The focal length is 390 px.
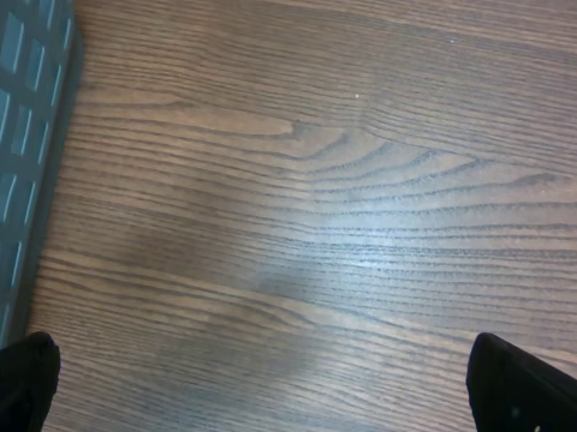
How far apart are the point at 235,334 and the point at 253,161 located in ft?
0.396

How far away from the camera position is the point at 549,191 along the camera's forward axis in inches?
11.38

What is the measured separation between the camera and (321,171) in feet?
0.917

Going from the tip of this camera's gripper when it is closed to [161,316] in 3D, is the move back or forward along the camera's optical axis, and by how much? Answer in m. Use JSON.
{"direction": "forward", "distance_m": 0.167}

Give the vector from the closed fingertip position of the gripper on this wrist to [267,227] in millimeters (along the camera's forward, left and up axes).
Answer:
(178, 7, 26)

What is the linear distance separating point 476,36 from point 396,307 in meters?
0.208

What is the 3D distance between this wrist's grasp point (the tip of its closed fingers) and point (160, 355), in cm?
19.2

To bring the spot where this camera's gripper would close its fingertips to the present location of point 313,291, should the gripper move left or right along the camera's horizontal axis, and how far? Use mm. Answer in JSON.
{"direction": "right", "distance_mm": 25}

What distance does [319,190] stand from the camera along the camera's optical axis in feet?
0.912

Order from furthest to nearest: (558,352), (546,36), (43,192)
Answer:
(546,36), (558,352), (43,192)

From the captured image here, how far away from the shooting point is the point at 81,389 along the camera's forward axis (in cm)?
25.3

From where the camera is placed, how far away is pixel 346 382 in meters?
0.266

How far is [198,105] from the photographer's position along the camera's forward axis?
0.279m

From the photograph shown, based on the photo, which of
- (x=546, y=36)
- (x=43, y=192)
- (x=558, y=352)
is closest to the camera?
(x=43, y=192)

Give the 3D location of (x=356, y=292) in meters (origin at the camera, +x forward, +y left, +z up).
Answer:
(0.272, -0.046, -0.052)

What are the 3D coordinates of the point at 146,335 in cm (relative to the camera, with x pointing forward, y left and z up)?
(25.9, 9.8, -8.2)

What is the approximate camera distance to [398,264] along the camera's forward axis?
10.88 inches

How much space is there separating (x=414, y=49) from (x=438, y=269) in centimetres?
16.1

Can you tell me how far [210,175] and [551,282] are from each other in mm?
248

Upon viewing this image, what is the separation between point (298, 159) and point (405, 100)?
3.52 inches

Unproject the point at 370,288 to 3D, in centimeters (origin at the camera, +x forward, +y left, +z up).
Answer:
(27.3, -5.6, -5.0)

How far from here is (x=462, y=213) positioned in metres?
0.283

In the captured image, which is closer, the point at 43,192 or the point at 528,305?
the point at 43,192

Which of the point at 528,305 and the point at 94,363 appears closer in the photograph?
the point at 94,363

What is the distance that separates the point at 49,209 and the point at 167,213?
0.083m

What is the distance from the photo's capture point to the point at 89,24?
28.0cm

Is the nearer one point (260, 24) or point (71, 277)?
point (71, 277)
